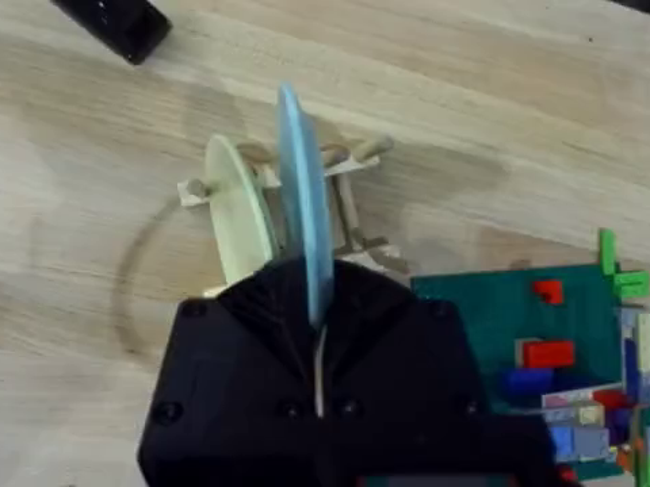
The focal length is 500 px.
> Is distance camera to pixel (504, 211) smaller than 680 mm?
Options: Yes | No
Yes
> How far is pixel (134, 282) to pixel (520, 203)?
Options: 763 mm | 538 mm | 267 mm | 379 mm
267 mm
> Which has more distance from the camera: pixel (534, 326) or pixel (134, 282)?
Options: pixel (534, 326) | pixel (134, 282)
pixel (534, 326)
